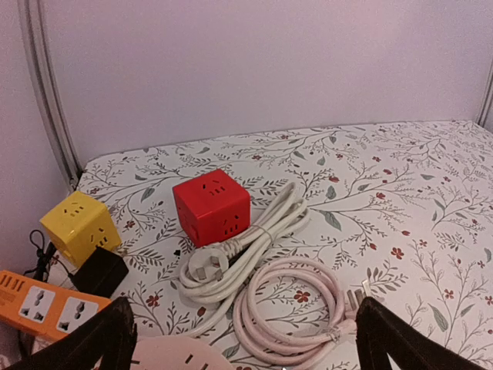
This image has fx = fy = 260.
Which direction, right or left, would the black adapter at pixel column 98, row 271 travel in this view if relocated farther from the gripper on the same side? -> left
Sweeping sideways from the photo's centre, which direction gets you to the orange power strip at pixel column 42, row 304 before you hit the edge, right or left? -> left
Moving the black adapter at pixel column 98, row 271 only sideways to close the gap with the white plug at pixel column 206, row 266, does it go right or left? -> right
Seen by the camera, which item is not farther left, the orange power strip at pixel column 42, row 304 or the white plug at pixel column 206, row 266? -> the white plug
